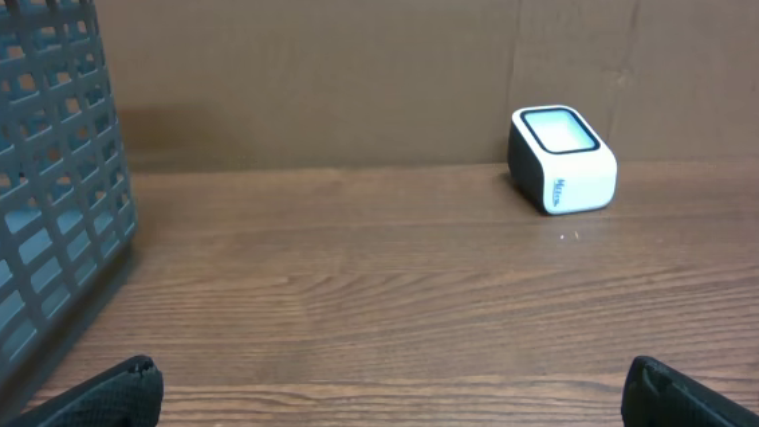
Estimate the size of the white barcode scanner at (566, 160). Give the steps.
Physical span: about 12.1 cm
Edge pixels: (508, 160), (614, 160)
Span in pixels = 614 - 508 = 106 px
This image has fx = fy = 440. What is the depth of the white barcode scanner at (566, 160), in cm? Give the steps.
Distance = focal length * physical span / span in pixels = 440 * 12.1 / 106 = 50.2 cm
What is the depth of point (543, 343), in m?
0.33
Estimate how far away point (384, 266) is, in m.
0.42
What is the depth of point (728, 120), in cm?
59.8
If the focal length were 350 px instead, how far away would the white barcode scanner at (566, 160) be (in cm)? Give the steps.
Distance = focal length * physical span / span in pixels = 350 * 12.1 / 106 = 40.0 cm
